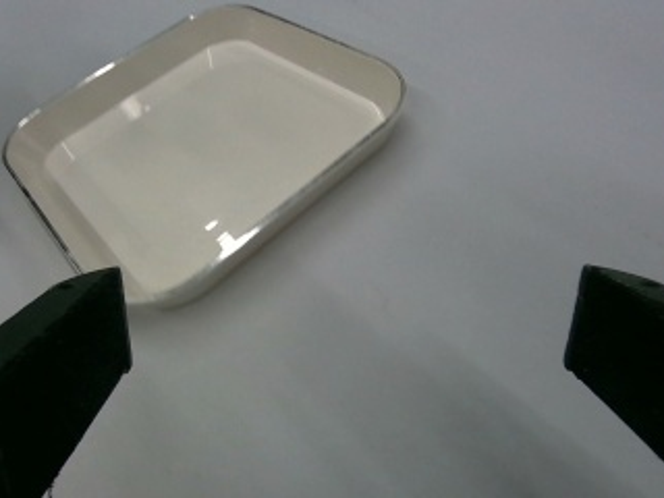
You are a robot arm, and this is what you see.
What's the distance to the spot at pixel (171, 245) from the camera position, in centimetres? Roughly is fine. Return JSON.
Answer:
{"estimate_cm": 17}
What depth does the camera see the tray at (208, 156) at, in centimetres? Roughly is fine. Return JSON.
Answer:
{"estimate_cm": 20}
